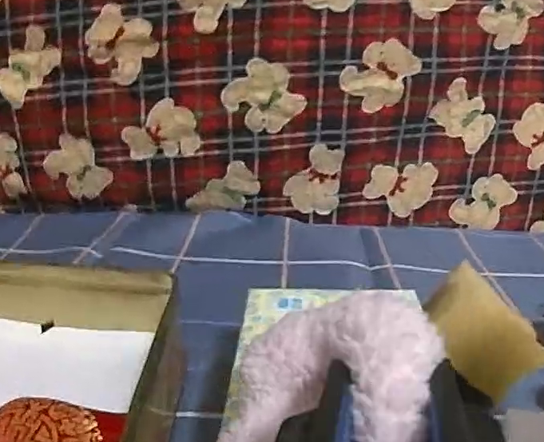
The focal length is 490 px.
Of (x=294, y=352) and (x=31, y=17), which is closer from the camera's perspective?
(x=294, y=352)

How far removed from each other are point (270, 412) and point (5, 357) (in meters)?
0.209

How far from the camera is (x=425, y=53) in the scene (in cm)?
42.3

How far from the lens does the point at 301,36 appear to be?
415 mm

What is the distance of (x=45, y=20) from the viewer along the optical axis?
0.399 metres

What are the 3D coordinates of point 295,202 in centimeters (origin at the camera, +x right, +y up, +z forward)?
(2.4, 1.8, 49.4)

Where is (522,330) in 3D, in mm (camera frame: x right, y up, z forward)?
(130, -58, 227)

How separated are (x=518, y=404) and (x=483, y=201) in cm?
30.3

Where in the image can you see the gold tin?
[148, 344]

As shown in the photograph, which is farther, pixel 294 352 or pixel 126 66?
pixel 126 66

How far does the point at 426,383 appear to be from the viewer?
0.099 metres

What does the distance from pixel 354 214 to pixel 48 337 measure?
327mm

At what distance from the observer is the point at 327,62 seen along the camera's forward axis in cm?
42.7

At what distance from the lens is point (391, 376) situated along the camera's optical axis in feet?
0.321

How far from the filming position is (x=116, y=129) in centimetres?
44.9

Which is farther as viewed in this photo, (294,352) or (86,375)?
(86,375)

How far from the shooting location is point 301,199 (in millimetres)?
493

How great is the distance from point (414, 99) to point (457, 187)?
0.358 ft
